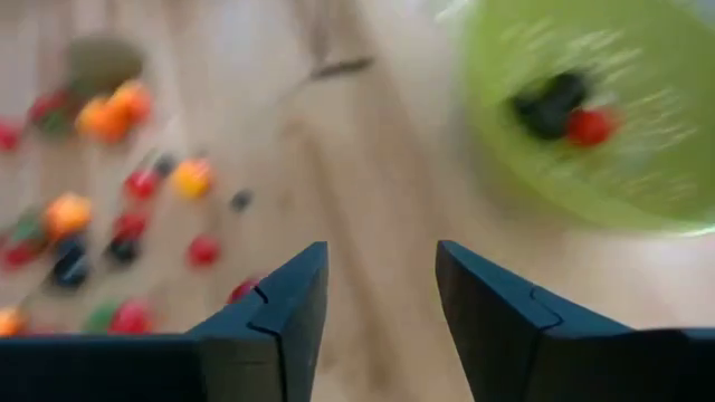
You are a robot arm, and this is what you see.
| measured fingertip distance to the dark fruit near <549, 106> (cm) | 16.2 |
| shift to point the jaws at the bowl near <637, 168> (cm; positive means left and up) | [-14.8, +0.1] |
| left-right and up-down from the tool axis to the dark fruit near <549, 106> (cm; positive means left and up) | [-10.2, +3.3] |
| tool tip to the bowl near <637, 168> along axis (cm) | 10.1 |
